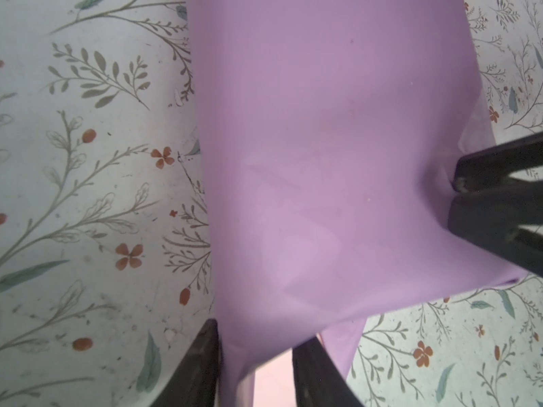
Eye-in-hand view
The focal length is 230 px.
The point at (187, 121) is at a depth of 13.9 cm.
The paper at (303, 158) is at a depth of 7.4 cm.
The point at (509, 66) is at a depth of 29.1 cm.
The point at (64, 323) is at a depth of 10.4 cm.
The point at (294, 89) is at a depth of 7.5 cm.
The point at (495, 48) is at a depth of 28.6 cm.
